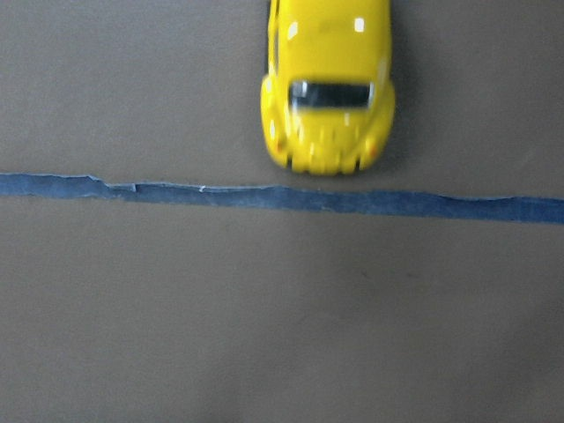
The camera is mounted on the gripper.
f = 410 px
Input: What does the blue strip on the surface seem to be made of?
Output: Adhesive tape
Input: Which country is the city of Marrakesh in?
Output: Marrakesh is in Morocco.
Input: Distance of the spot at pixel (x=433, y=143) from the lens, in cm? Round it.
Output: The spot at pixel (x=433, y=143) sits about 16 cm away.
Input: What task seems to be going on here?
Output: A toy car seems to be getting moved or positioned near a line of tape.
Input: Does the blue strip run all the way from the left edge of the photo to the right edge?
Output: Yes, the blue strip runs from one side of the photo to the other.
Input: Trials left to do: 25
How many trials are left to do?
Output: 25 trials
